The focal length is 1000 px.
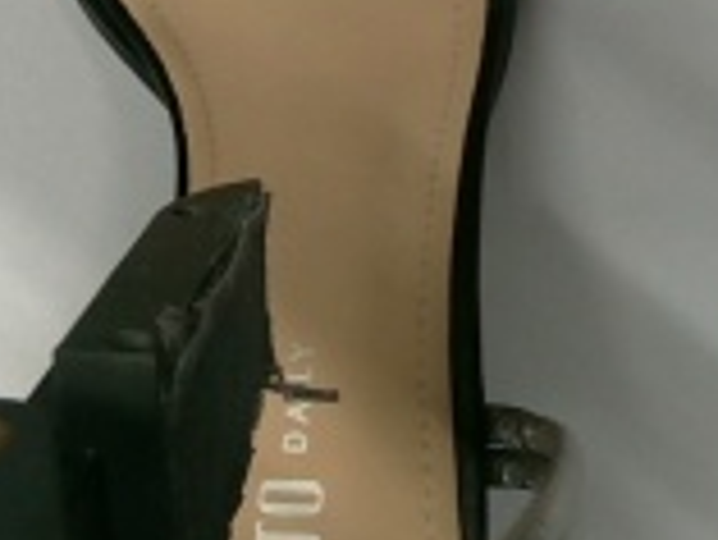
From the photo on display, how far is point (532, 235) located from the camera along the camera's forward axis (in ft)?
0.613

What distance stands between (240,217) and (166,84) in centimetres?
8.4

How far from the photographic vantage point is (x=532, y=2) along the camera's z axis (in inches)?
7.43

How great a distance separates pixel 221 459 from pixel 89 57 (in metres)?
0.128

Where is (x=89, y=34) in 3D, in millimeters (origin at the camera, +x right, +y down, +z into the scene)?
(-52, -46, 194)

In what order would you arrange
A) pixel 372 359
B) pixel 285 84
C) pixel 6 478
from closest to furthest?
1. pixel 6 478
2. pixel 372 359
3. pixel 285 84

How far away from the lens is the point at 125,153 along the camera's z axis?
7.56 inches

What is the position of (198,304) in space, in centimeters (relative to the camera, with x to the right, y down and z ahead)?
(-1.3, 0.3, 8.2)

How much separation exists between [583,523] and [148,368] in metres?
0.130

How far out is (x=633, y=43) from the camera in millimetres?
187

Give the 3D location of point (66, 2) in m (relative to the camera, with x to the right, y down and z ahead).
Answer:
(-0.057, -0.052, 0.194)

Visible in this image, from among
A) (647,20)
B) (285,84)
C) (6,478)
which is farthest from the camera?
(647,20)

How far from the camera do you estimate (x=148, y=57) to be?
175 millimetres

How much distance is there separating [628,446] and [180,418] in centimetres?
12.7

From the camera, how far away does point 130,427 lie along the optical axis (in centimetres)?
7.4

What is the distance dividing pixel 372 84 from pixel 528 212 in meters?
0.042

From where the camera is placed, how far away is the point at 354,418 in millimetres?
143

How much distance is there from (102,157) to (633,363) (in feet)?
0.353

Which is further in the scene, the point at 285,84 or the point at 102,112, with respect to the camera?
the point at 102,112

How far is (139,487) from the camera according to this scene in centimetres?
7.6

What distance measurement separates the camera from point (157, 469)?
7.5 centimetres

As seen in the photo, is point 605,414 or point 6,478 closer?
point 6,478

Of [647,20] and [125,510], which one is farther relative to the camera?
[647,20]
